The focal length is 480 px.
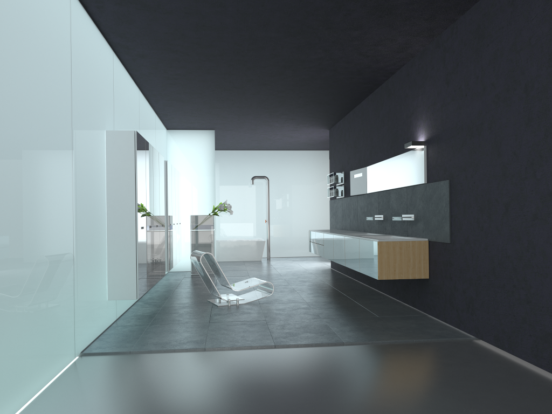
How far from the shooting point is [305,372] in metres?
4.40

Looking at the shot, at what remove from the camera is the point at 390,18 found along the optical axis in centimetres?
574

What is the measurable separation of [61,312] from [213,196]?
843 cm

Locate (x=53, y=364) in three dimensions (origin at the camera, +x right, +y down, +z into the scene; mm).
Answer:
(-1992, 1311, 4270)

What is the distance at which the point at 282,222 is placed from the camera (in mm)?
16841

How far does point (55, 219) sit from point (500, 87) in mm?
4572

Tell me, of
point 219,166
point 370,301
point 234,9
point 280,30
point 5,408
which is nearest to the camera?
point 5,408

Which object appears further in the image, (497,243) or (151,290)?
(151,290)

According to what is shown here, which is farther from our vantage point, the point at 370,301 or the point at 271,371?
the point at 370,301

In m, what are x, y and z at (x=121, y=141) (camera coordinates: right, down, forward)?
(-2.02, -0.99, 6.24)

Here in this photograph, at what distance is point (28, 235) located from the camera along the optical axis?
149 inches

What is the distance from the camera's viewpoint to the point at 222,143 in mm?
15235

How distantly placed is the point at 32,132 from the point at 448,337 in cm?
478

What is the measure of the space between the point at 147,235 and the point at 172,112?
14.8ft

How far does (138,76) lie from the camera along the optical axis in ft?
26.2

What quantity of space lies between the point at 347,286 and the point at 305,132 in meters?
5.42

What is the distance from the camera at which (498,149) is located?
4.97m

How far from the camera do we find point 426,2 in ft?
17.5

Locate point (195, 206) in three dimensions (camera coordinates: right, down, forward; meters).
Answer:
(-2.13, -0.30, 12.74)

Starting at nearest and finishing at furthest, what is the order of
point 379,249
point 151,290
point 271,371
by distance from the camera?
point 271,371 → point 379,249 → point 151,290

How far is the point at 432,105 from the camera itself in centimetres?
656

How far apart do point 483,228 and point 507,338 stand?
3.90ft
